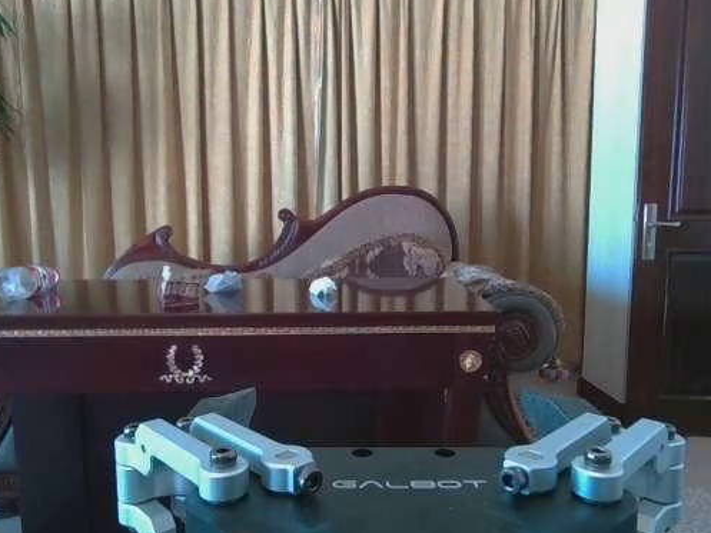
Query: Compare the surface at (223,307) with the surface at (273,40): which one is closer to the camera? Return JSON.
Result: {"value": "surface at (223,307)"}
Query: Compare the surface at (178,360) with the surface at (100,245): which one is closer to the camera? Return JSON.
Result: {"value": "surface at (178,360)"}
Query: Compare the surface at (687,115) with the surface at (499,216): which one is closer to the camera? Return JSON.
Result: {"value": "surface at (687,115)"}
Query: How far away from the viewer does the surface at (417,310) sit in m? Return JSON.
Result: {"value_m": 1.07}
Query: Judging from the image, how far is the surface at (100,245) from the surface at (273,40) in m? Return JSON.
Result: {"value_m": 1.50}
